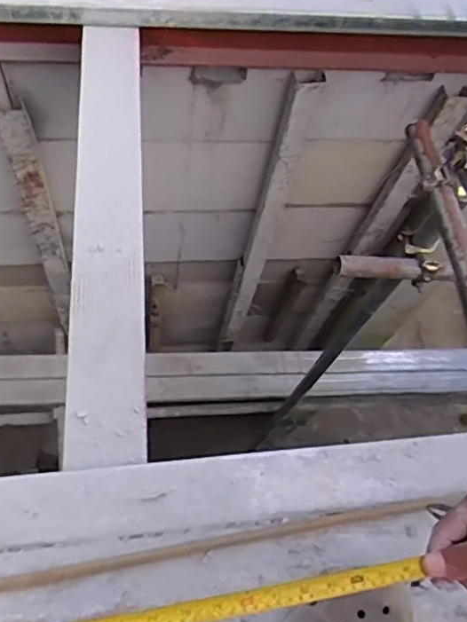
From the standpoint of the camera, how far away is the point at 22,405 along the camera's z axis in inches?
106.60

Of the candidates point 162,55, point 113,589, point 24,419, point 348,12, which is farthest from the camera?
point 24,419

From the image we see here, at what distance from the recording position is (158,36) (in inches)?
50.84

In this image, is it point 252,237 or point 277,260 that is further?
point 277,260

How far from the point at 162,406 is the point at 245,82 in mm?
1678

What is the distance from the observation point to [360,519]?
2.310ft

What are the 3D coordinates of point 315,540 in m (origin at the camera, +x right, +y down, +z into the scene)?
(0.093, 0.262, 0.687)

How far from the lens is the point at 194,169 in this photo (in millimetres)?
1745

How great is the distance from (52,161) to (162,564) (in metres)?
1.306

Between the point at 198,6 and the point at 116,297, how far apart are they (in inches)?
23.40

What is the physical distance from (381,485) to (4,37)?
1.115m

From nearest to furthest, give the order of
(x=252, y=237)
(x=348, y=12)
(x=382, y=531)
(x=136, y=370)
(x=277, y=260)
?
1. (x=382, y=531)
2. (x=136, y=370)
3. (x=348, y=12)
4. (x=252, y=237)
5. (x=277, y=260)

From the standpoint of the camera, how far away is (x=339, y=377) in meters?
2.737

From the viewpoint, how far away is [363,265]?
1.324 meters

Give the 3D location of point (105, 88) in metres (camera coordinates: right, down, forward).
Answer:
(-0.222, -0.385, 0.976)

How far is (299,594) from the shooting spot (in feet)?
1.604

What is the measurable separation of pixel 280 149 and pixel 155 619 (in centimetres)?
144.6

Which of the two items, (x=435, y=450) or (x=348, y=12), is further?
(x=348, y=12)

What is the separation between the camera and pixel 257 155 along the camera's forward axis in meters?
1.724

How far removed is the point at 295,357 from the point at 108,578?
7.165 feet

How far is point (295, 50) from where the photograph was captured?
134.1 centimetres

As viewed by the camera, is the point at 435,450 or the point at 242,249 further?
the point at 242,249

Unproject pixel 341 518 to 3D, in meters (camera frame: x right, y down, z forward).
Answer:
(0.126, 0.242, 0.702)
